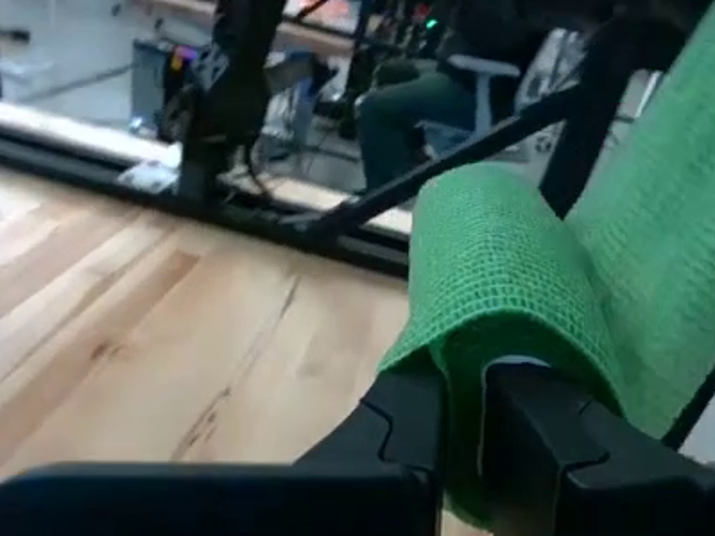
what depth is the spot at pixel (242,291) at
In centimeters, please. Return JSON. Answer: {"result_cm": 54.4}
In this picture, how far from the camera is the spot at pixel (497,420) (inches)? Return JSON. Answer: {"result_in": 3.2}
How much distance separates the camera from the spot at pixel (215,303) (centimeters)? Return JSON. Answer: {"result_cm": 52.0}
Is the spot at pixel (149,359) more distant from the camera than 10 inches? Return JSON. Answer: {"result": true}
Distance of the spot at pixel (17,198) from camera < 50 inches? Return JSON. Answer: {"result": true}
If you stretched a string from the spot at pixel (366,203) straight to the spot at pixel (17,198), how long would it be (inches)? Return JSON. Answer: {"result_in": 13.9}
